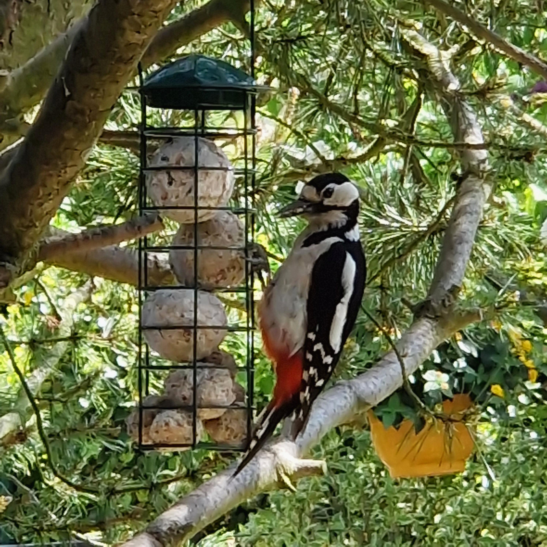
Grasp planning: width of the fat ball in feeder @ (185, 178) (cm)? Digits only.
6.0
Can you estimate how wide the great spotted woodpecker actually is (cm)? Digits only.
7.4
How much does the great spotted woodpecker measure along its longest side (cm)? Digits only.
24.8
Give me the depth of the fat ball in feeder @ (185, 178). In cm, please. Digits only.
109.2
